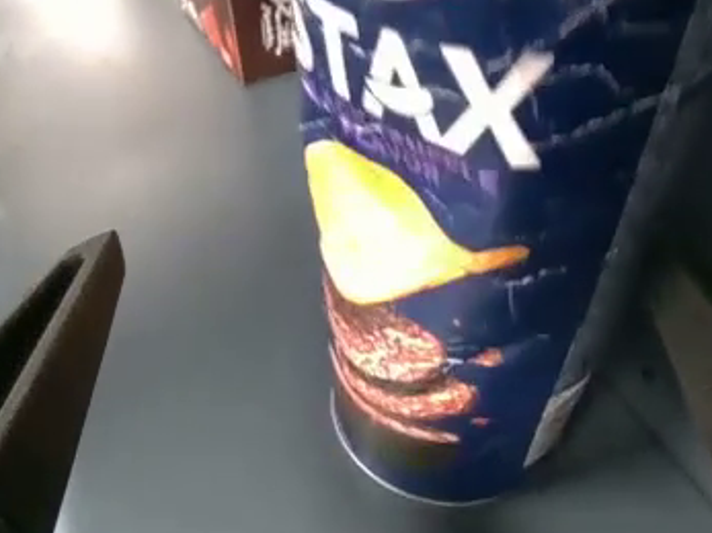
> Distance of point column 9, row 244 relative to point column 74, row 60? (Unit: cm) A rough figure will do. Answer in JSON.
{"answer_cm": 13}
> Distance of point column 62, row 435 relative to point column 13, row 242? (Unit: cm) A rough figure will do. Answer in JSON.
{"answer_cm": 20}
> Distance of point column 579, row 466 relative to point column 645, row 39? (Unit: cm) A rough figure will do. Answer in JSON.
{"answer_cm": 16}
> Depth reading at point column 62, row 435? (Unit: cm) A rough figure will do. Answer in JSON.
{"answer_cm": 9}
> Quick one: how much further out is point column 74, row 60 than point column 579, row 466? (Unit: cm) A rough figure will do. Answer in JSON.
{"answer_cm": 14}
> closer to camera: point column 337, row 132 or point column 645, row 39? Answer in JSON.
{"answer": "point column 645, row 39"}
> Please tell me the depth of point column 9, row 244 as seen from the camera. (Unit: cm) A rough figure will do. Answer in JSON.
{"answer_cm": 26}
